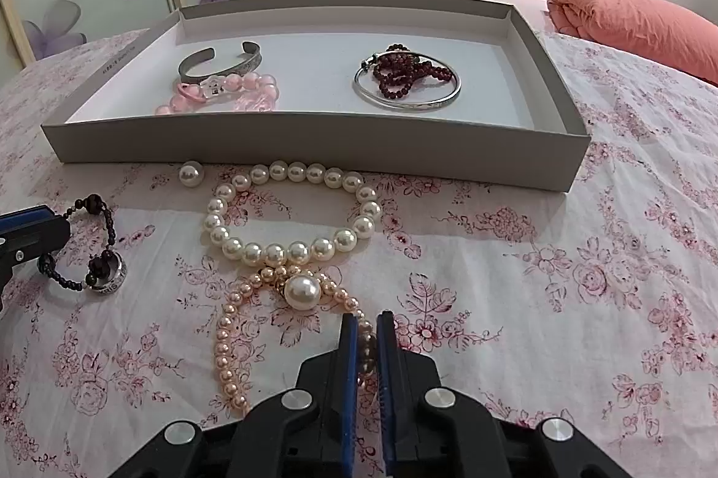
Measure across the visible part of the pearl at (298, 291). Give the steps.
Actual span: about 1.4 cm
Edges: (283, 288), (320, 297)
Span in pixels = sqrt((320 - 283)^2 + (297 - 288)^2) = 38 px
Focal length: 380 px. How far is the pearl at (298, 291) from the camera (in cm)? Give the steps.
Depth = focal length * actual span / span in pixels = 380 * 1.4 / 38 = 14.0 cm
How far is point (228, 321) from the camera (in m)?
0.132
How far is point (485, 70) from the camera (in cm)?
25.0
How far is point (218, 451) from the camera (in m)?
0.062
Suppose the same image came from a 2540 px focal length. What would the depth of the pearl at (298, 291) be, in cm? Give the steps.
Depth = focal length * actual span / span in pixels = 2540 * 1.4 / 38 = 93.6 cm
